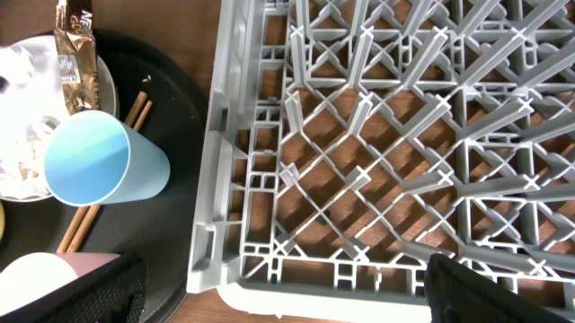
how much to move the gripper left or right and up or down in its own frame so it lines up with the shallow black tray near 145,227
To line the gripper up with the shallow black tray near 145,227 in its own frame, it should move 14.7 centimeters to the left and 11.8 centimeters down.

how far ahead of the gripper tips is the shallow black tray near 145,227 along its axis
It's 17.3 centimeters.

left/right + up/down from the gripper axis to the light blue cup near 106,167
The sideways and vertical offset from the gripper's axis to the light blue cup near 106,167 is 17.6 centimeters to the left and 5.2 centimeters down.

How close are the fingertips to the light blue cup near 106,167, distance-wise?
25.9 centimeters.

